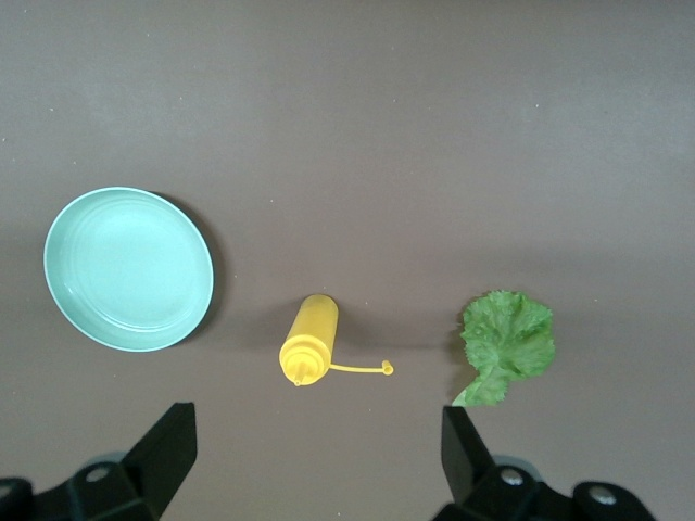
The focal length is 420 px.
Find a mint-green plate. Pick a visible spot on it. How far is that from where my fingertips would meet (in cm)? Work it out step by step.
Where the fingertips would meet: at (322, 415), depth ≈ 16.4 cm
Mint-green plate: at (128, 265), depth ≈ 50.2 cm
Forward = object depth − fingertip depth = 50.2 − 16.4 = 33.8 cm
Right of the fingertips ≈ -25.5 cm
Down from the fingertips ≈ -5.6 cm
Distance = √(forward² + right² + down²) = √(33.8² + (-25.5)² + (-5.6)²) = 42.7 cm
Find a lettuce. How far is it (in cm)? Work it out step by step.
Location: (507, 328)
Opposite edges: (501, 399), (513, 291)
Apparent size = √((513 − 501)² + (399 − 291)²) = 109 px
Actual size ≈ 13.9 cm
Distance from the camera = focal length × actual size ÷ apparent size = 420 × 13.9 ÷ 109 = 53.6 cm
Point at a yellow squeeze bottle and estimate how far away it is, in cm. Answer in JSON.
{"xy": [307, 347], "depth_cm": 37.2}
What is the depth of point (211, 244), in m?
0.502
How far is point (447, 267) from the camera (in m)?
0.506
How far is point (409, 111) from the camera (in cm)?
46.6
